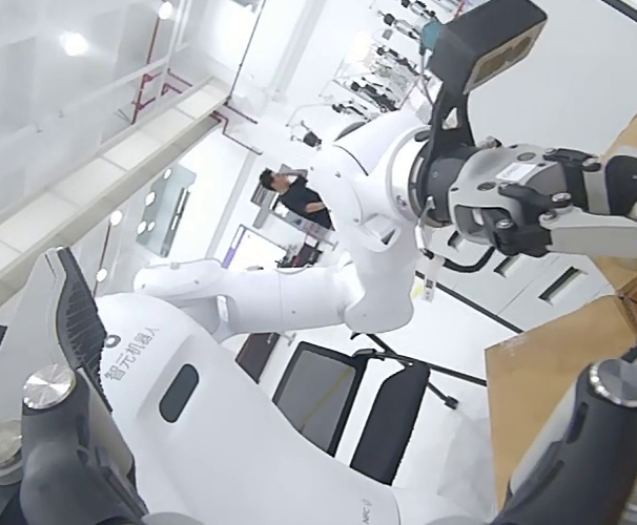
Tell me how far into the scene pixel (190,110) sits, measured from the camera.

581.8 cm

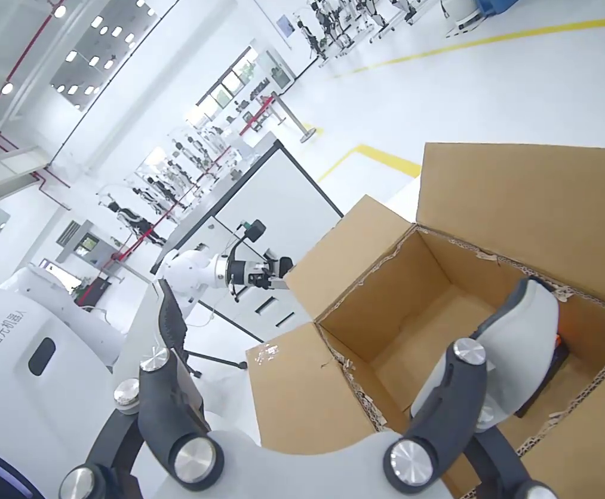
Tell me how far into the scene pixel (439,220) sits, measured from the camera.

42.6 cm

